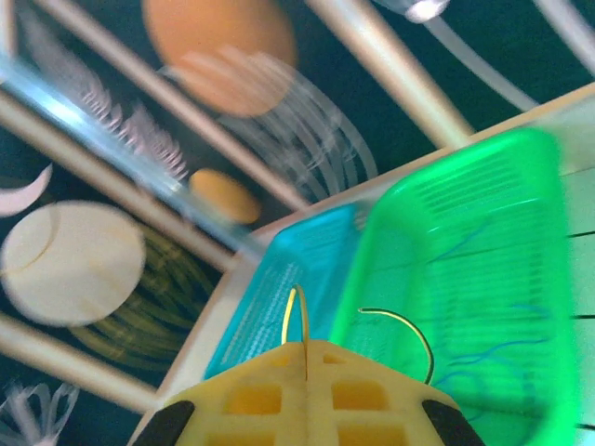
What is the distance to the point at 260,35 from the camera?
1.555 feet

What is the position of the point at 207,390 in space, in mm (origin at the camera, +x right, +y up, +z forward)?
(-16, -30, 67)

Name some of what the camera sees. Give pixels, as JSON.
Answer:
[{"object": "thin yellow cable", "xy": [406, 321]}]

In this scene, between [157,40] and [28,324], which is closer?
[157,40]

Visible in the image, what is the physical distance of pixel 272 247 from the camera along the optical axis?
2.605 ft

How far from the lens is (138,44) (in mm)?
570

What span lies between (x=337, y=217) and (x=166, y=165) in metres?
0.427

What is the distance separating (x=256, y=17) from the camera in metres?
0.456

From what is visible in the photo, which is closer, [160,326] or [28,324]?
[28,324]

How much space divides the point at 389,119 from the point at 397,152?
0.198 feet

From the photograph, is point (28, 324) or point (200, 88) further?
point (28, 324)

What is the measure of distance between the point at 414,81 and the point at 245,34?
0.226m

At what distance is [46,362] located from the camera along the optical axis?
68.5cm

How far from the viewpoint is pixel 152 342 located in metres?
0.799

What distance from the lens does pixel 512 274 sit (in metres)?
0.430

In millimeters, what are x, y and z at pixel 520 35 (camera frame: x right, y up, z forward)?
(221, 190, 360)

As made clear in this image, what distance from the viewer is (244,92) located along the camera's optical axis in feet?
1.857

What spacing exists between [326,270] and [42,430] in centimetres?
60.0
